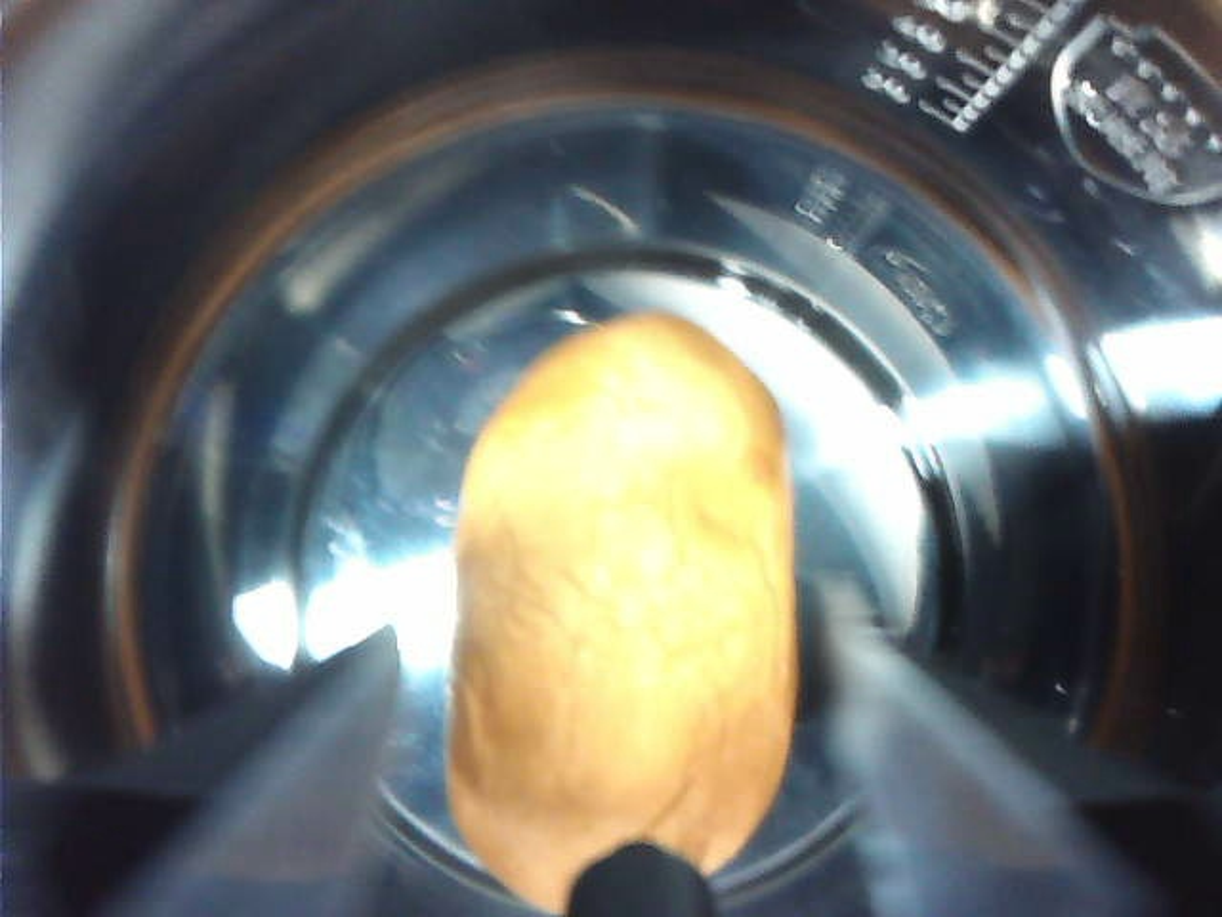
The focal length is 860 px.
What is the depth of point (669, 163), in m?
0.16
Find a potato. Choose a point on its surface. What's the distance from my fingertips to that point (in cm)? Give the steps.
Where the fingertips would meet: pixel (625, 622), depth ≈ 13.4 cm
Potato: pixel (621, 602), depth ≈ 10.2 cm
Forward = object depth − fingertip depth = 10.2 − 13.4 = -3.2 cm
Right of the fingertips ≈ 0.0 cm
Down from the fingertips ≈ -0.9 cm
Straight-line distance = √(forward² + right² + down²) = √((-3.2)² + 0.0² + (-0.9)²) = 3.3 cm
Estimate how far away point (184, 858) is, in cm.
6.5
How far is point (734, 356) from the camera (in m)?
0.12
